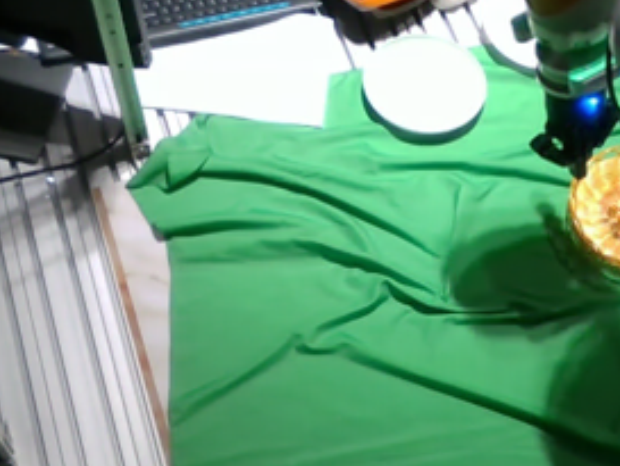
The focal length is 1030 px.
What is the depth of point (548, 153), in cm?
126.7
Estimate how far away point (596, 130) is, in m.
1.278
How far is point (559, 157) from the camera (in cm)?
128.5
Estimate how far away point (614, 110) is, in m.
1.290
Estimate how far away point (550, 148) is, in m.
1.264
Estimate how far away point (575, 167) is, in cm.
132.4
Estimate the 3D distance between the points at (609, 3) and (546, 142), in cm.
22.2
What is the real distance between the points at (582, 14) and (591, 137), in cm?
23.0
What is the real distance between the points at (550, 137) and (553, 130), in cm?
0.9
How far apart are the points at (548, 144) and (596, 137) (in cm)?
6.6
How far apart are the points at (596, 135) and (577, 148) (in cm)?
2.8
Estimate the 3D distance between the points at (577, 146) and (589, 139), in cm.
2.2
